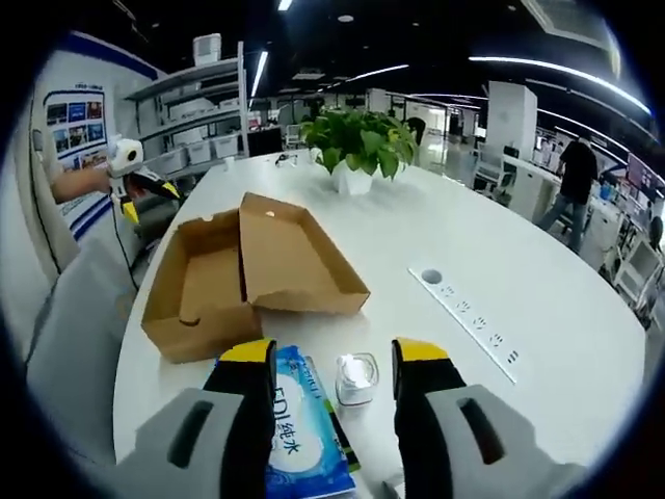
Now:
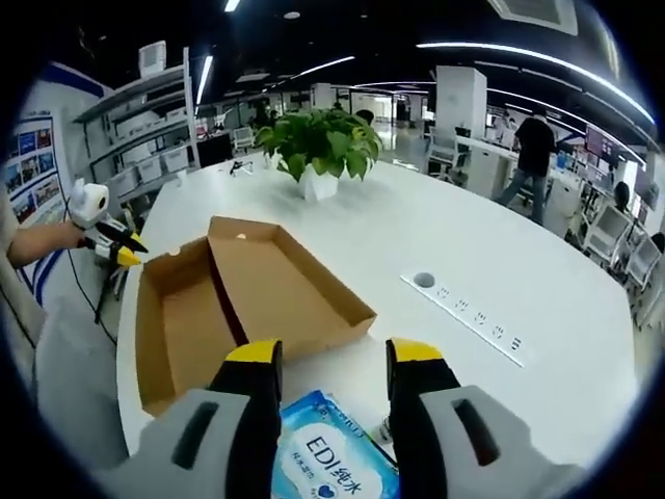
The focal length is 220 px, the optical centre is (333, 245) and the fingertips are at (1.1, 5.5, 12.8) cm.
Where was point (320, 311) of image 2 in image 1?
[322, 283]
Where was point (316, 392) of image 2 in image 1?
[292, 347]
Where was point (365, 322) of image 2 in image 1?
[357, 295]
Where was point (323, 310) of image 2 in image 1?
[326, 283]
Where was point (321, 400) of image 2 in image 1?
[294, 355]
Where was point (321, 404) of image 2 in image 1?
[293, 359]
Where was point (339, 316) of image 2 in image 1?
[336, 286]
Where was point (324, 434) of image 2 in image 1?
[286, 386]
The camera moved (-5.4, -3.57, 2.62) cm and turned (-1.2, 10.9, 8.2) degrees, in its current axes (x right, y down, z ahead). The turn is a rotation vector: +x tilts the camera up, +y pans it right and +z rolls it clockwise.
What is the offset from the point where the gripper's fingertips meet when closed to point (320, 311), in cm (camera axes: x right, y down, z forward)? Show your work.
In image 1: (322, 283)
Lens distortion: small
With the camera's turn undone = (322, 283) rotated by (1.2, -10.9, -8.2) degrees = (285, 283)
Parallax in x = 285 - 320 = -35 px
Pixels from centre = 285 - 333 = -48 px
Depth = (focal length * move right - pixels from centre * move ahead) / parallax = (220 * (-5.4) - (-48) * 2.62) / (-35) = (-1188 - (-125.76)) / (-35) = -1062.24 / (-35) = 30.3 cm
Right of the camera ~ -1.9 cm
Down from the camera ~ 9.4 cm
Offset = (right, down, depth) - fingertips = (-1.9, 9.4, 30.3) - (1.1, 5.5, 12.8) = (-3.0, 3.9, 17.5) cm
Between the fingers? no
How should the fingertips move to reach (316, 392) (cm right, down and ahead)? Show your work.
In image 1: (292, 347)
Lens distortion: significant, but it mostly cancels in the depth
With the camera's turn undone = (292, 347) rotated by (1.2, -10.9, -8.2) degrees = (263, 354)
Parallax in x = 263 - 316 = -53 px
Pixels from centre = 263 - 333 = -70 px
Depth = (focal length * move right - pixels from centre * move ahead) / parallax = (220 * (-5.4) - (-70) * 2.62) / (-53) = (-1188 - (-183.4)) / (-53) = -1004.6 / (-53) = 19.0 cm
Right of the camera ~ -1.8 cm
Down from the camera ~ 15.2 cm
Offset = (right, down, depth) - fingertips = (-1.8, 15.2, 19.0) - (1.1, 5.5, 12.8) = (-2.9, 9.7, 6.2) cm
Between the fingers? no
